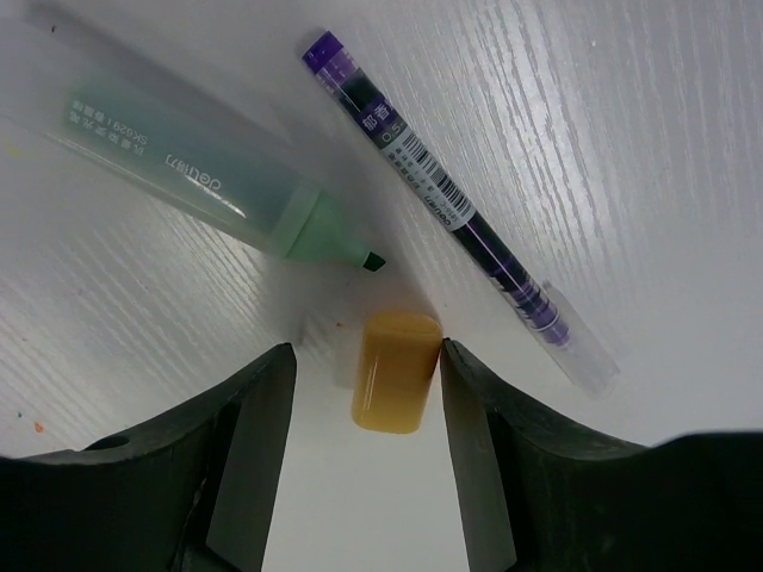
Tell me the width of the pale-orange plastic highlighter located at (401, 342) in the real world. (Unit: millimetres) 22 mm, roughly.
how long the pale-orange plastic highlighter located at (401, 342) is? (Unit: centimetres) About 3.9 cm, I think.
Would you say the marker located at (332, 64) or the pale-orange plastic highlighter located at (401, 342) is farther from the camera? Probably the pale-orange plastic highlighter.
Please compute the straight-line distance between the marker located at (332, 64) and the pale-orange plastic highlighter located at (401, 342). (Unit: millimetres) Approximately 76 mm.
